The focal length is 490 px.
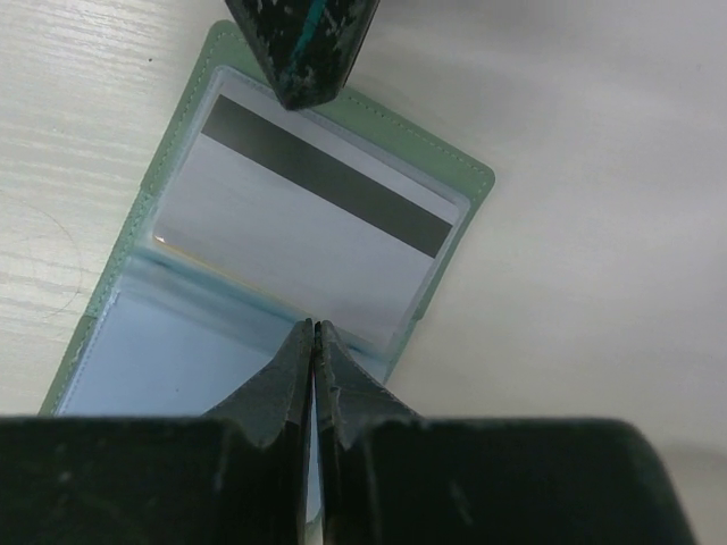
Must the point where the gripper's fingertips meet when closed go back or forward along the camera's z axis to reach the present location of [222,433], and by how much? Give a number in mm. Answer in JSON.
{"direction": "back", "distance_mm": 115}

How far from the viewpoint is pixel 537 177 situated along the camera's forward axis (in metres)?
0.19

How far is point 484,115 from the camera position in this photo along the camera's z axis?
0.18 m

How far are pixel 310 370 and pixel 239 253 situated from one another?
6.5 centimetres

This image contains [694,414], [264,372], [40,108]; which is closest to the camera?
[264,372]

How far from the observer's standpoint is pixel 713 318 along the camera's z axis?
0.22 meters

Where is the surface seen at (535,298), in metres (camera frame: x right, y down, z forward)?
(0.065, 0.010, 0.193)

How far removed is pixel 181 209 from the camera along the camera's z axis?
15.0cm

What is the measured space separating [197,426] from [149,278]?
133mm

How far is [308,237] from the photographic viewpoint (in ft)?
0.53

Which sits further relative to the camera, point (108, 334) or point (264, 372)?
point (108, 334)

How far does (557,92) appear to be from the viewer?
183mm

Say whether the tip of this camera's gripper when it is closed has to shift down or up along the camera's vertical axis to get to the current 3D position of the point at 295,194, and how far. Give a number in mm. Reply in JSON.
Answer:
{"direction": "up", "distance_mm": 42}

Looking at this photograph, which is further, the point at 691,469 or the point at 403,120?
the point at 691,469

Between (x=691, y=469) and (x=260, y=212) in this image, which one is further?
(x=691, y=469)

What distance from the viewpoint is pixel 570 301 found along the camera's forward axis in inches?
7.77

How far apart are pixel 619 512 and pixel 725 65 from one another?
0.23m

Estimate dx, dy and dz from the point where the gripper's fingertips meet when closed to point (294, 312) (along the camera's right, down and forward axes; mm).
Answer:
(-8, -4, 17)

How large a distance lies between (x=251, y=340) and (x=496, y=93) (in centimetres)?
12.1

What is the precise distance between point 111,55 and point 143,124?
22mm

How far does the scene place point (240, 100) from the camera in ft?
0.48

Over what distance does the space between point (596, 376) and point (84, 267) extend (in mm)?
196

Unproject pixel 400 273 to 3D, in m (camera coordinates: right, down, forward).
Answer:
(0.012, 0.000, 0.170)

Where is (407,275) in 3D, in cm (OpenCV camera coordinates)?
(1.5, 0.1, 17.1)

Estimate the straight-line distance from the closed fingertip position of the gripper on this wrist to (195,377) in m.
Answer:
0.04

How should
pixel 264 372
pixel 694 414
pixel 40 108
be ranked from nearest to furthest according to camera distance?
pixel 264 372
pixel 40 108
pixel 694 414

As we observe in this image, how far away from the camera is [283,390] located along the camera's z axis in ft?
0.29
